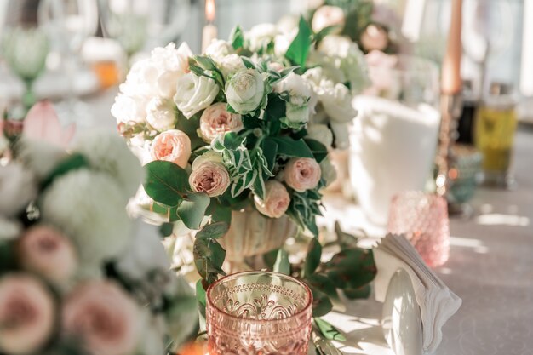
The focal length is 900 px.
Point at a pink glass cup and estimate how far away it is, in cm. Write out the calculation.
Pixel: (422, 224)
Opposite edges: (402, 192), (445, 261)
Apparent size = sqrt((445 - 402)^2 + (261 - 192)^2) = 81 px
Real size: about 11.8 cm
Depth = focal length * real size / apparent size = 900 * 11.8 / 81 = 131.1 cm
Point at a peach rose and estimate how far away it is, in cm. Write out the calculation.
Pixel: (48, 254)
Opposite edges: (23, 236), (73, 272)
Apparent size = sqrt((73 - 23)^2 + (272 - 236)^2) = 62 px
Real size: about 5.2 cm
Depth = focal length * real size / apparent size = 900 * 5.2 / 62 = 75.5 cm
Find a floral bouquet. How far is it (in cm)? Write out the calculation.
Pixel: (239, 128)
Opposite edges: (145, 185), (362, 57)
Apparent size = sqrt((362 - 145)^2 + (185 - 57)^2) = 252 px
Real size: about 31.0 cm
Depth = focal length * real size / apparent size = 900 * 31.0 / 252 = 110.7 cm
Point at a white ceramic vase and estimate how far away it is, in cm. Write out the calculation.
Pixel: (254, 237)
Opposite edges: (226, 252), (289, 218)
Apparent size = sqrt((289 - 226)^2 + (252 - 218)^2) = 72 px
Real size: about 9.6 cm
Depth = focal length * real size / apparent size = 900 * 9.6 / 72 = 120.0 cm
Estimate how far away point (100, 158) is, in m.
0.817
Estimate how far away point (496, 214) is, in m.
1.638
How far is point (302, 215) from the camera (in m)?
1.165
